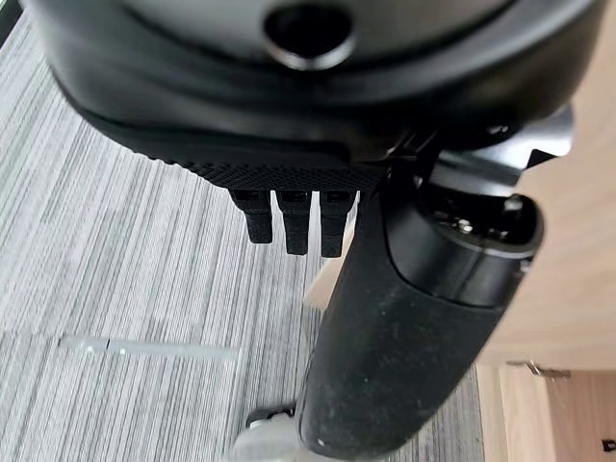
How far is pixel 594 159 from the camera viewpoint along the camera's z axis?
0.489 ft

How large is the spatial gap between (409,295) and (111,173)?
0.841m

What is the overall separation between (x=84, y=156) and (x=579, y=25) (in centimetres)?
91.8

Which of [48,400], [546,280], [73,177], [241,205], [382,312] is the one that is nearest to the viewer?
[382,312]

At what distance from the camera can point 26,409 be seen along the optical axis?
1.689 feet

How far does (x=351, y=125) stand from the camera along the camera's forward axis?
5.4cm

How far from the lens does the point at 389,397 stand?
0.080 metres

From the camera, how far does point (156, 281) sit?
0.625 meters

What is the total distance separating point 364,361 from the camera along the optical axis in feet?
0.250

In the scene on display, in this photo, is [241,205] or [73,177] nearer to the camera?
[241,205]

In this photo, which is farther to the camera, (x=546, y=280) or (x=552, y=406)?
(x=552, y=406)

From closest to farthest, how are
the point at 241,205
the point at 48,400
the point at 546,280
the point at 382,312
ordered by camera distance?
the point at 382,312 < the point at 241,205 < the point at 546,280 < the point at 48,400

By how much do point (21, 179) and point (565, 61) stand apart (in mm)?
965

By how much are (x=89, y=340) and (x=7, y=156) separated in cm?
50.3

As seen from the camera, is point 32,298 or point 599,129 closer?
point 599,129

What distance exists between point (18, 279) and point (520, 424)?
102.3cm

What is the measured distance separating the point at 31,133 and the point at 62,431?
0.681m

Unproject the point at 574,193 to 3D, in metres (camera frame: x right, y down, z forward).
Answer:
(0.150, -0.029, 0.174)

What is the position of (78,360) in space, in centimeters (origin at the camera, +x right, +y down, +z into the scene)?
(-46.5, 22.3, 55.3)

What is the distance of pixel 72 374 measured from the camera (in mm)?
543

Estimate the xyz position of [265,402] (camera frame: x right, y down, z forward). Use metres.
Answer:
(-0.113, 0.314, 0.575)

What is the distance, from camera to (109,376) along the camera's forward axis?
551 mm

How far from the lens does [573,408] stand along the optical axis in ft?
1.797
